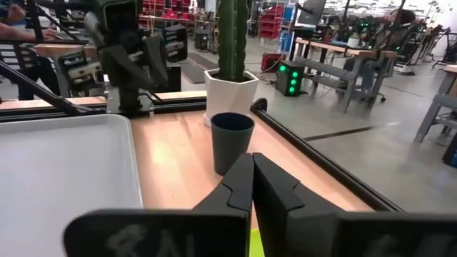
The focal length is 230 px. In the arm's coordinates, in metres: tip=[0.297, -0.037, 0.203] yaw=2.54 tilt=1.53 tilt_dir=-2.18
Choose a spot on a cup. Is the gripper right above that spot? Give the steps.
Cup: at (232, 140)
Spot straight below the gripper: below the picture
Error right in the picture ≈ 0.003 m
Error up in the picture ≈ 0.274 m
Picture right, in the arm's axes = (cos(yaw), sin(yaw)) = (cos(2.54), sin(2.54)) = (-0.824, 0.566)
Picture up, in the arm's axes = (-sin(yaw), cos(yaw)) = (-0.566, -0.824)
Move = error right × picture right + error up × picture up = 0.003 × (-0.824, 0.566) + 0.274 × (-0.566, -0.824) = (-0.158, -0.224) m
Target = tip + move = (0.297, -0.037) + (-0.158, -0.224) = (0.139, -0.261) m
Length of the move = √((-0.158)² + (-0.224)²) = 0.274 m
Lined up (within 0.02 m)? 0.274 ≥ 0.02, so no
